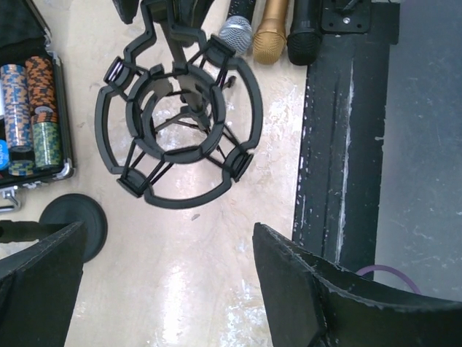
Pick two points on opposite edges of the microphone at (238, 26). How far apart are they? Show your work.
Actual size ≈ 4.1 cm
Opposite edges: (223, 25), (251, 27)
Apparent size = √((251 − 223)² + (27 − 25)²) = 28 px
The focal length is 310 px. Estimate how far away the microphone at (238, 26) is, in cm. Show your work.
Depth = focal length × actual size ÷ apparent size = 310 × 4.1 ÷ 28 = 45.4 cm
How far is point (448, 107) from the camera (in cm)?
43.7
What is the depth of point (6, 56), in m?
0.496
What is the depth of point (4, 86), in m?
0.486
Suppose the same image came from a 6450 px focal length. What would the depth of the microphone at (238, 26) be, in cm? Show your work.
Depth = focal length × actual size ÷ apparent size = 6450 × 4.1 ÷ 28 = 944.5 cm
